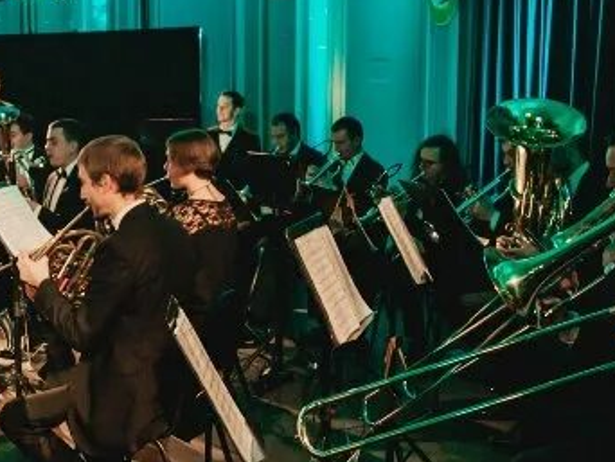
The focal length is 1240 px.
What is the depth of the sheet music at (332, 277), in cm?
368.4
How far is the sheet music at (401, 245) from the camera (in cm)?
446.1
